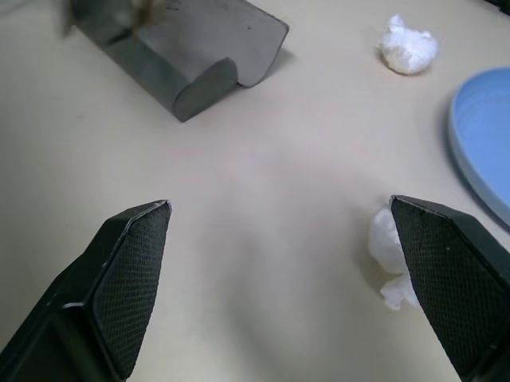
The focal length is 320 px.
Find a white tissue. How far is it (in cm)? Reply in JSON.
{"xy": [408, 51], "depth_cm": 26.5}
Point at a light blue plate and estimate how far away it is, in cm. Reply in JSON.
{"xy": [479, 133], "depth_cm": 22.7}
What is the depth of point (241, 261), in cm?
16.0
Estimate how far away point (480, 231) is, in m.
0.068
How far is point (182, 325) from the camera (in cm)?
13.9
